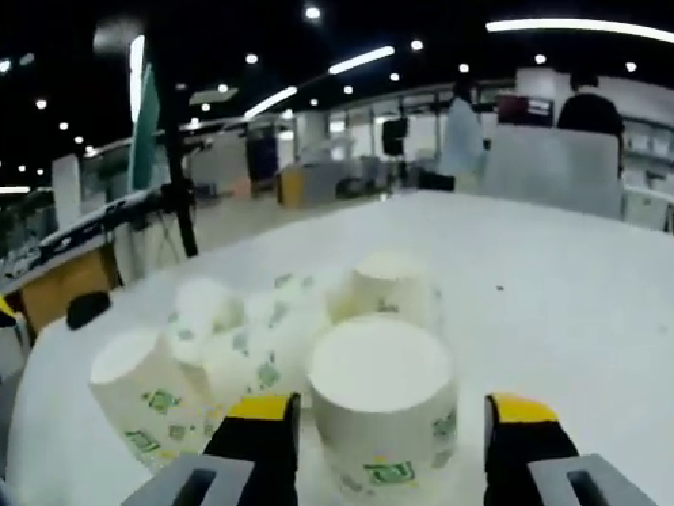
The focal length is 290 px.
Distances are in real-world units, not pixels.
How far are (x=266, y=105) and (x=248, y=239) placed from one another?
5.329 meters

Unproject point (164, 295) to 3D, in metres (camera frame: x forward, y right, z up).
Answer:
(0.378, -0.266, -0.058)

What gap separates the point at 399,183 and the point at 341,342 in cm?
490.3

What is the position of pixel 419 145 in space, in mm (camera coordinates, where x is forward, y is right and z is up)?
(4735, 1414, 1940)

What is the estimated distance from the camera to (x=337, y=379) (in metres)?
0.082

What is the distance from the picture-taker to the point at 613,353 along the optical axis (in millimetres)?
140

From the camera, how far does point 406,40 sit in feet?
10.929

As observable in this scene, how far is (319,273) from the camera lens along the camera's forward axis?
0.708 ft

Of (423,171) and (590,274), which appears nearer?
(590,274)

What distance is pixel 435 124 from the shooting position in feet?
15.268

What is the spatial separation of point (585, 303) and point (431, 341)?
0.254 meters

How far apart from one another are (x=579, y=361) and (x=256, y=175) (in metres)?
5.694

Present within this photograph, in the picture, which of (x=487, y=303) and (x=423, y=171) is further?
(x=423, y=171)

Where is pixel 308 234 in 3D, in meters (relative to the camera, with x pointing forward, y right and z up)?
(0.585, -0.058, 0.039)

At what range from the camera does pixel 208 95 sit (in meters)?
4.544

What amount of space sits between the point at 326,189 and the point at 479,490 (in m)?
4.984

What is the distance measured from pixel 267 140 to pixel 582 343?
5.599 meters

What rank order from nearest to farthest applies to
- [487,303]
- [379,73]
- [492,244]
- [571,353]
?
[571,353] < [487,303] < [492,244] < [379,73]

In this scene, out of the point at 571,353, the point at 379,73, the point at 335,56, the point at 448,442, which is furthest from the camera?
the point at 379,73

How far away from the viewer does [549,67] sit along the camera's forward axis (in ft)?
9.645

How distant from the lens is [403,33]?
3.145 metres

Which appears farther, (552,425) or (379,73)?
(379,73)

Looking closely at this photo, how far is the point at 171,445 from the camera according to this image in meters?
0.104
